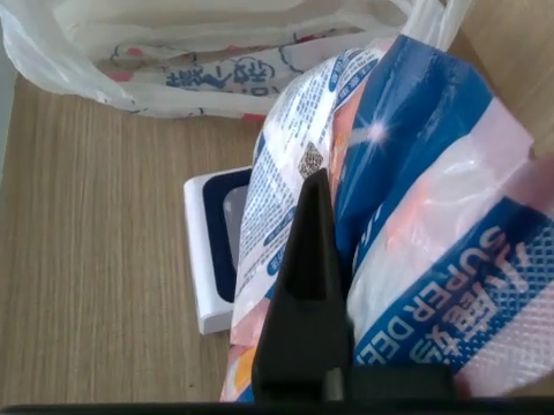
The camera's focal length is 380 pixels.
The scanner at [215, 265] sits 221 millimeters from the camera.
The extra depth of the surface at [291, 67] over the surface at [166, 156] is 53 millimeters.
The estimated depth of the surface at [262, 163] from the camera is 139 millimeters.
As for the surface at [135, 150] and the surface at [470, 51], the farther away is the surface at [470, 51].
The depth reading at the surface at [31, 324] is 251 millimeters.
